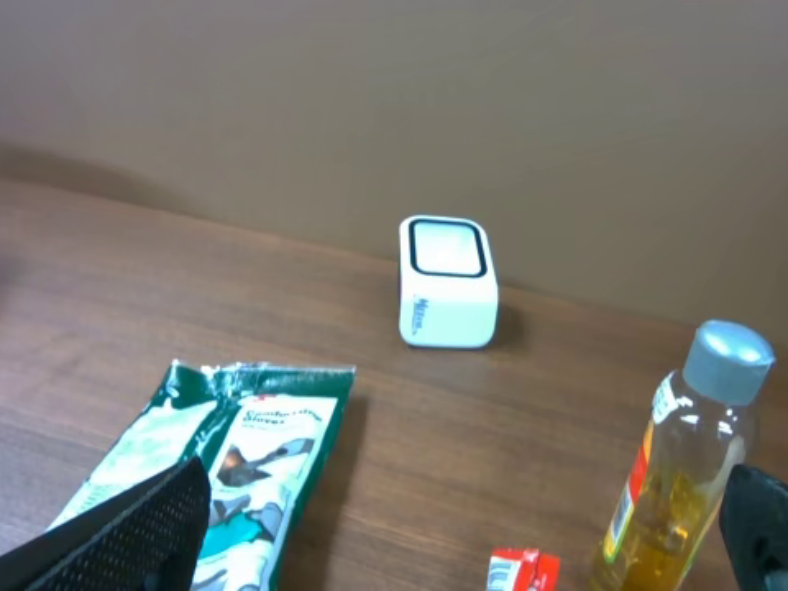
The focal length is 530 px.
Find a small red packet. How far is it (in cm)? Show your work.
Pixel: (524, 568)
Opposite edges: (490, 569), (558, 569)
Size in pixels = 558 - 490 = 68 px
Actual size ≈ 3.3 cm
Depth = focal length × actual size / size in pixels = 530 × 3.3 / 68 = 25.7 cm
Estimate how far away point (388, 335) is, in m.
0.502
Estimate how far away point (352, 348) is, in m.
0.473
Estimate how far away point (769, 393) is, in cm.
49.7
